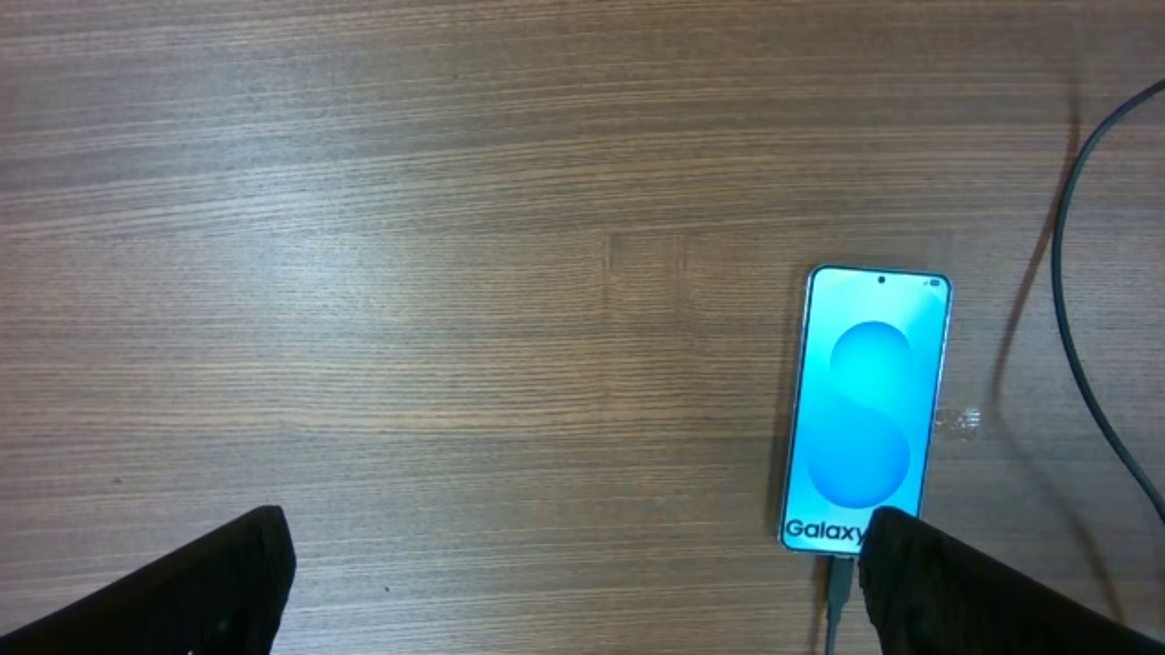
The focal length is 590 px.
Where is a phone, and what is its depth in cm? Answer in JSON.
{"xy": [876, 310], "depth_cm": 28.6}
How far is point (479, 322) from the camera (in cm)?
29.4
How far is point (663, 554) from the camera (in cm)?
30.6
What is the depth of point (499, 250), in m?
0.290
